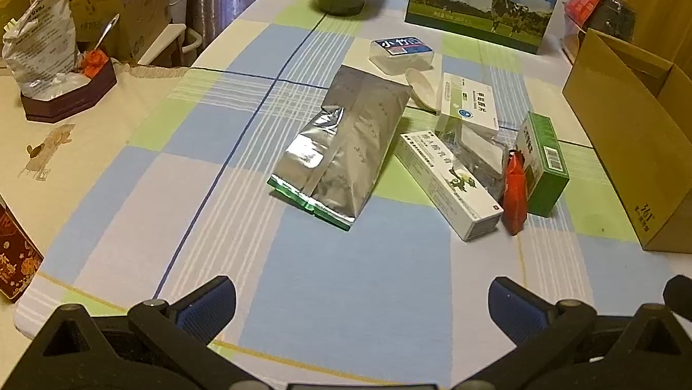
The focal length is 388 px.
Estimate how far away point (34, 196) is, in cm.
60.3
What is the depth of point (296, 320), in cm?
26.4
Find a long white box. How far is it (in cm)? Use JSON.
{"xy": [448, 183], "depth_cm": 35.1}
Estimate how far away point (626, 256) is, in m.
0.352
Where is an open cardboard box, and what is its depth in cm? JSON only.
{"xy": [666, 152], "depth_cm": 33.5}
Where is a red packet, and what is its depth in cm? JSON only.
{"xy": [516, 199], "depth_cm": 33.7}
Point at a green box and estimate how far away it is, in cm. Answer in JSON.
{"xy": [544, 165], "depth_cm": 34.8}
